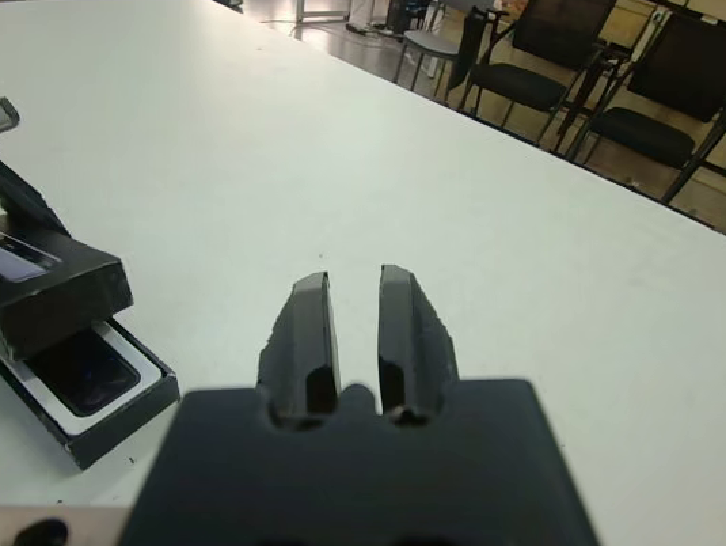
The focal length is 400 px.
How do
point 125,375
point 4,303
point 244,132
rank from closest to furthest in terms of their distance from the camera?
point 4,303
point 125,375
point 244,132

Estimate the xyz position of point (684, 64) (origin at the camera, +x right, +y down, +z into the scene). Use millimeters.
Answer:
(1518, -984, 1911)

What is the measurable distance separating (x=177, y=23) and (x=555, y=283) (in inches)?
27.63

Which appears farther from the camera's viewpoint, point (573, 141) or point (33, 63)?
point (573, 141)

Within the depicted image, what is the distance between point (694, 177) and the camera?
2151mm

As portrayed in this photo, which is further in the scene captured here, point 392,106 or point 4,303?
point 392,106

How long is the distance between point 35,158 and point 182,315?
0.219m

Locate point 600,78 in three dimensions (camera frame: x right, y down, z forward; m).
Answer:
(1.252, -1.025, 2.162)

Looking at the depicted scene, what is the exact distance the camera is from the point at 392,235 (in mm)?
347

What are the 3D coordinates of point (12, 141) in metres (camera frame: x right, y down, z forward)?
(-0.298, -0.112, 0.346)

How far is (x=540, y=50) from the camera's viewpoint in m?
2.173

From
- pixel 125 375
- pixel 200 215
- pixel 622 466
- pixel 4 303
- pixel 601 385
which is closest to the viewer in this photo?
pixel 4 303

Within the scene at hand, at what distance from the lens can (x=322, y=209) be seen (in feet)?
1.166

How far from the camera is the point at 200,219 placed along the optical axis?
12.38 inches

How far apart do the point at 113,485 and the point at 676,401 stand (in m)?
0.334

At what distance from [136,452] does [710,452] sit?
32.6cm

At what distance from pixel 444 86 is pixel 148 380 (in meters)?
2.801

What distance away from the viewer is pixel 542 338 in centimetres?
28.6

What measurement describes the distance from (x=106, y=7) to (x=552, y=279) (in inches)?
31.46

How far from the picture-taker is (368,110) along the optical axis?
550 millimetres

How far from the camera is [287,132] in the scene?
455 millimetres

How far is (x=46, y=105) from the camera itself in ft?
1.321

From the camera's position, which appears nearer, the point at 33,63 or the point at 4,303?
the point at 4,303
